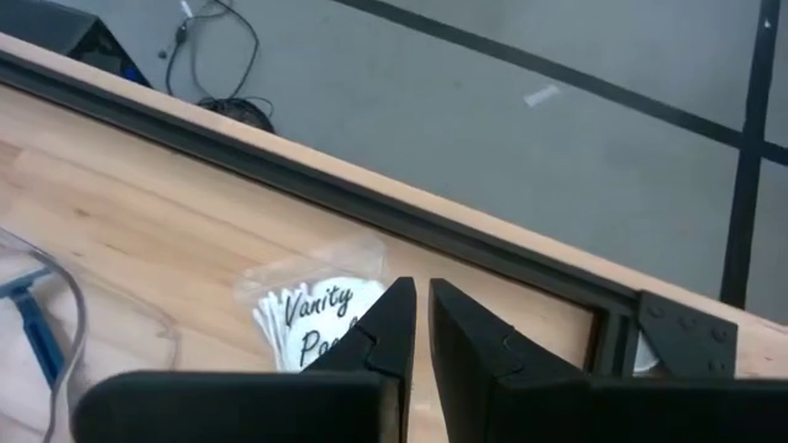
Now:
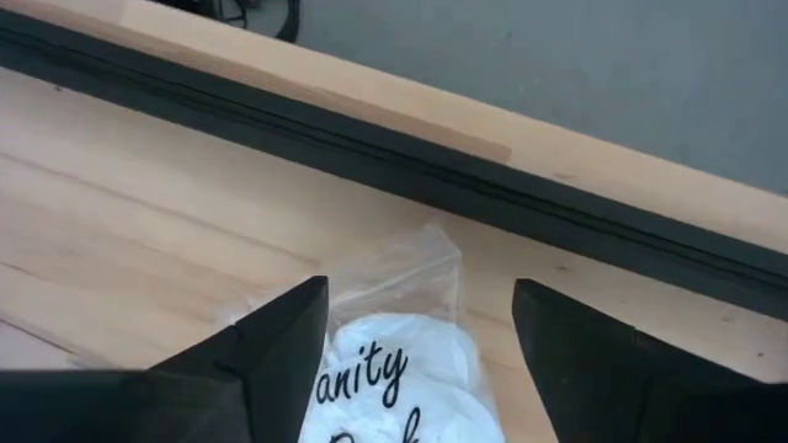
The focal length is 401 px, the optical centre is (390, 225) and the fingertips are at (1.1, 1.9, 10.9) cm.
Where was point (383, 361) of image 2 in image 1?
[339, 294]
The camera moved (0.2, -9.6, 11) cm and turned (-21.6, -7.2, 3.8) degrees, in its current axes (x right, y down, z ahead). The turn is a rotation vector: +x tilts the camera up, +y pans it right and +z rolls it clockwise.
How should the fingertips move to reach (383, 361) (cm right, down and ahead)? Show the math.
In image 1: (339, 294)
Lens distortion: small
With the camera's turn undone = (339, 294) rotated by (21.6, 7.2, -3.8) degrees = (390, 142)
Disparity in y = 142 - 361 = -219 px
Pixels from centre = 142 - 225 = -83 px
Depth = (focal length * move down - pixels from centre * move ahead) / disparity = (401 * (-9.6) - (-83) * 11) / (-219) = (-3849.6 - (-913)) / (-219) = -2936.6 / (-219) = 13.4 cm
Right of the camera = (x - centre x) * depth / focal length = (383 - 390) * 13.4 / 401 = -0.2 cm
Down from the camera = (y - centre y) * depth / focal length = (361 - 225) * 13.4 / 401 = 4.5 cm
Offset = (right, down, depth) - fingertips = (-0.2, 4.5, 13.4) - (1.1, 1.9, 10.9) = (-1.3, 2.6, 2.5) cm
Between the fingers? no
